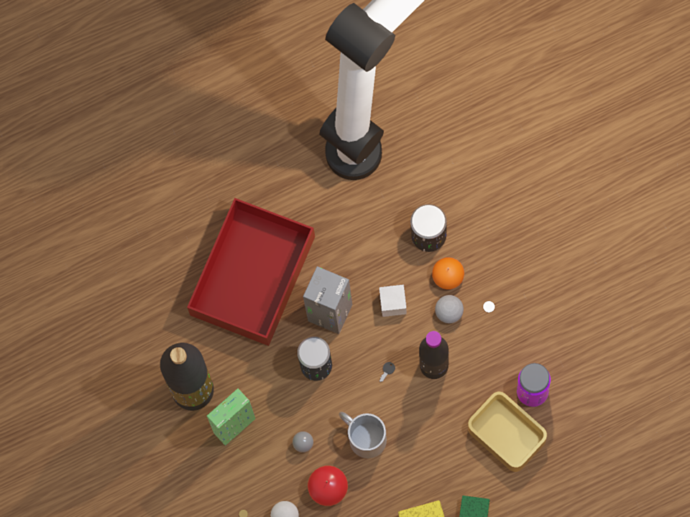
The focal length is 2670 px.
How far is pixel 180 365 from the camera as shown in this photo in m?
5.24

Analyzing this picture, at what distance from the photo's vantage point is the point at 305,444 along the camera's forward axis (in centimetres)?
544.3

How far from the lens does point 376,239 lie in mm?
5595

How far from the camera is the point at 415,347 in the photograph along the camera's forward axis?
5.53 meters

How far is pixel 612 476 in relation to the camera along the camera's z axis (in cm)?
544.2

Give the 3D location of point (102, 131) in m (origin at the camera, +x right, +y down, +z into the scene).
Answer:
(-0.516, -0.270, 5.681)

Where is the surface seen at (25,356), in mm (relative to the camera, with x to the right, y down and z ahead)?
(-664, 204, 5555)

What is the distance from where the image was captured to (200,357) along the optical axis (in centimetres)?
529.1

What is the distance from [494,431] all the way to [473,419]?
6.1cm

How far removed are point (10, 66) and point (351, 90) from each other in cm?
89.0

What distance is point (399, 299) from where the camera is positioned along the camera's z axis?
5.51 metres

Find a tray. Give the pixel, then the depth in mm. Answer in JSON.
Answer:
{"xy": [507, 431], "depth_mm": 5472}

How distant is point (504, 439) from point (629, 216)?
543 mm

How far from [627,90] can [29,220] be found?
1292 millimetres

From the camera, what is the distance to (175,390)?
5.36m

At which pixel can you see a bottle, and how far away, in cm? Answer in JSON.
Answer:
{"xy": [433, 355], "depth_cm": 535.3}
